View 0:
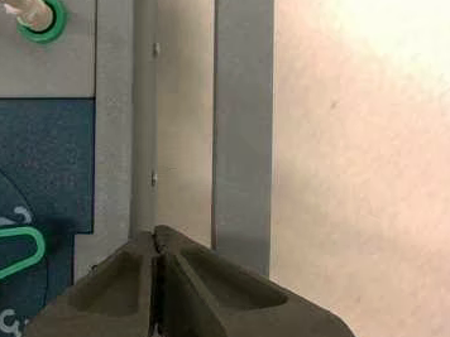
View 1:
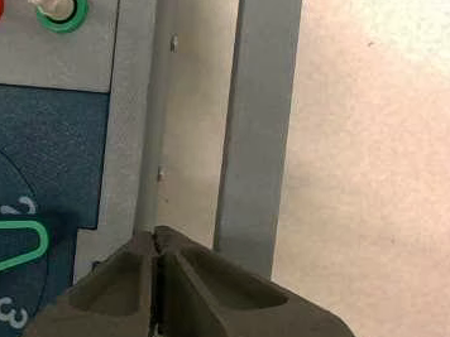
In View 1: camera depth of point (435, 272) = 9.2 inches.
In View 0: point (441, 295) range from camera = 9.2 inches.
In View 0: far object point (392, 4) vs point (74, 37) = Point (392, 4).
